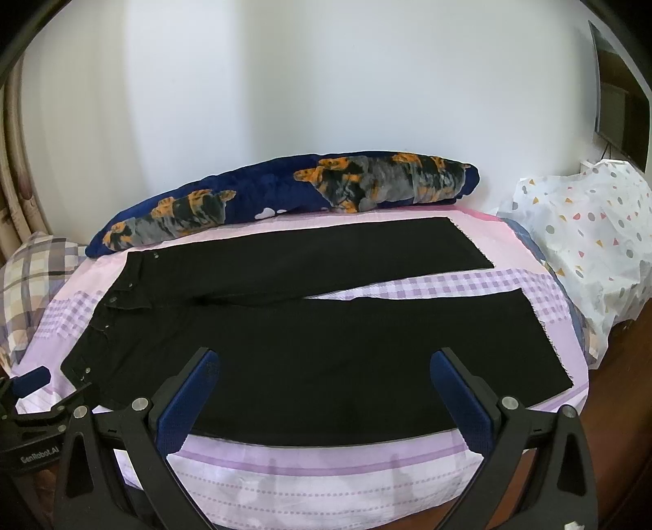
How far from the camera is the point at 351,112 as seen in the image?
53.2cm

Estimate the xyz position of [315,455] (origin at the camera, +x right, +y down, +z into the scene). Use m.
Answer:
(-0.009, 0.169, 0.195)

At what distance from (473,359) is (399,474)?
162 millimetres

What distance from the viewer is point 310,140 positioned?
0.574m

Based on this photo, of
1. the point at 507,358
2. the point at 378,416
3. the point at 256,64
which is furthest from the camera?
the point at 256,64

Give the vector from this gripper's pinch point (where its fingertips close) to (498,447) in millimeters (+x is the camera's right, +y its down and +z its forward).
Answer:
(46, 10, -85)

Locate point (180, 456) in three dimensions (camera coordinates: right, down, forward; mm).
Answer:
(-152, 191, 182)

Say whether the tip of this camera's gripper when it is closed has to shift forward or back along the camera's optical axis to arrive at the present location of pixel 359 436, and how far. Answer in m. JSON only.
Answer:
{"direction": "forward", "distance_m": 0.077}

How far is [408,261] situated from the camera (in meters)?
0.414

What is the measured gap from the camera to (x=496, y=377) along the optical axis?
0.229 metres

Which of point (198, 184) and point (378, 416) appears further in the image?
point (198, 184)

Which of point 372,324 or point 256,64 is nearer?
point 372,324

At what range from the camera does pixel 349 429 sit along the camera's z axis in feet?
0.696

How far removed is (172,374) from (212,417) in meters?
0.088

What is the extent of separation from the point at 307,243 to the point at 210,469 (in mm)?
392

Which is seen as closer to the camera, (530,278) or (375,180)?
(530,278)

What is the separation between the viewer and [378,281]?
0.382 metres

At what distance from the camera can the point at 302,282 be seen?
38.3 cm

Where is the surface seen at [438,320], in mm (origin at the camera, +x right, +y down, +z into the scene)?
(152, 59, 311)

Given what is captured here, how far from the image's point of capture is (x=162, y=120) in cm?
48.6

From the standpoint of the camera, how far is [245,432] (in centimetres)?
21.1

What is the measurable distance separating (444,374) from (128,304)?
48.3cm

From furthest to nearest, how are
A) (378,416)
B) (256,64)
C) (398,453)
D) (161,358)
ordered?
(256,64)
(161,358)
(378,416)
(398,453)

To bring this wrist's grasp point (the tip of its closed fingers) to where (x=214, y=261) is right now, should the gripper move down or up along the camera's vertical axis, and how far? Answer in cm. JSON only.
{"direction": "up", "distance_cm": 6.5}

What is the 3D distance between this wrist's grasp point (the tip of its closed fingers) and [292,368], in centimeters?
16.4

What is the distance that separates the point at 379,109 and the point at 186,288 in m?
0.596

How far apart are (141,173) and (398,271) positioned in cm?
75.7
